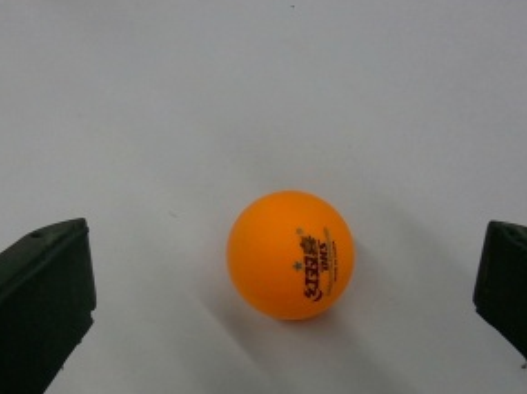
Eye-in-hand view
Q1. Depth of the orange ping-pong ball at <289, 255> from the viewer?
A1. It's 10.7 cm away.

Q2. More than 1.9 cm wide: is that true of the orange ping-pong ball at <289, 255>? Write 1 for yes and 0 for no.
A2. 1

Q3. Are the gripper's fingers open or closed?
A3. Open

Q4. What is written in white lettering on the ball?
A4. The lettering is dark, not white

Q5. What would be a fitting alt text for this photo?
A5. A printed ball rests on a pale surface between two dark gripper fingers.

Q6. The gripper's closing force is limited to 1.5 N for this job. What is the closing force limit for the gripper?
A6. 1.5 N

